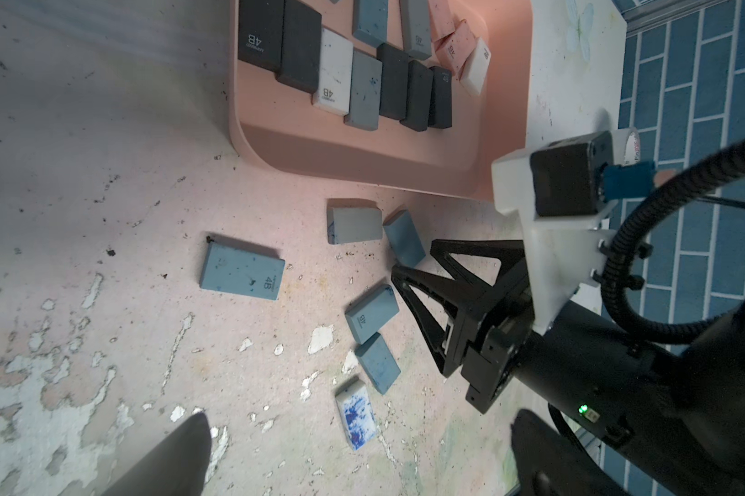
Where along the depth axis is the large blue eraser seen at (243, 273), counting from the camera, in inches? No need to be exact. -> about 7 inches
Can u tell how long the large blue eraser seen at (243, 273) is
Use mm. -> about 44 millimetres
